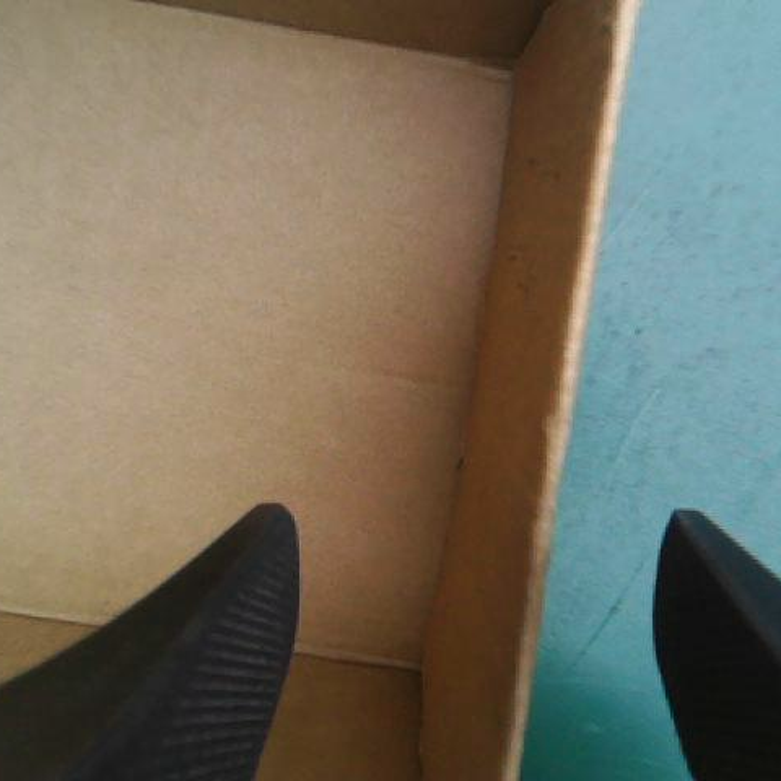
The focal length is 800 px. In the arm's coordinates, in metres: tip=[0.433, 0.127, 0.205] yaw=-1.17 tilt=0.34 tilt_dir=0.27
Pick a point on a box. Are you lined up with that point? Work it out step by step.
Box: at (274, 261)
Where the gripper would land: (456, 453)
Error right in the picture ≈ -0.054 m
Error up in the picture ≈ 0.054 m
Picture right, in the arm's axes = (cos(yaw), sin(yaw)) = (cos(-1.17), sin(-1.17)) = (0.390, -0.921)
Picture up, in the arm's axes = (-sin(yaw), cos(yaw)) = (0.921, 0.390)
Move = error right × picture right + error up × picture up = -0.054 × (0.390, -0.921) + 0.054 × (0.921, 0.390) = (0.029, 0.071) m
New position = tip + move = (0.433, 0.127) + (0.029, 0.071) = (0.462, 0.198) m
Distance to move = √(0.029² + 0.071²) = 0.077 m
Lined up (within 0.02 m)? 0.077 ≥ 0.02, so no
